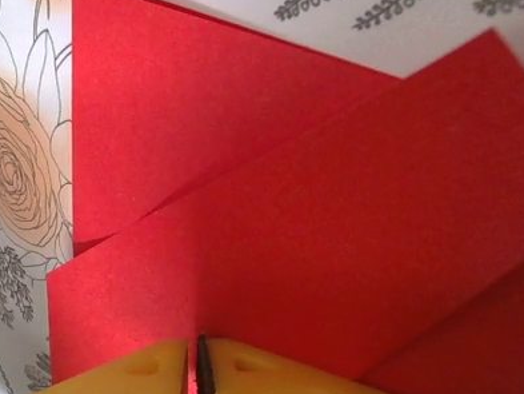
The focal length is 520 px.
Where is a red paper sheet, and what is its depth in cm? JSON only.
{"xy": [326, 253], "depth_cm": 6.8}
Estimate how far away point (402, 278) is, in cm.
6.2
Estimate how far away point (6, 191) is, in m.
0.128
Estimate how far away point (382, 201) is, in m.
0.060
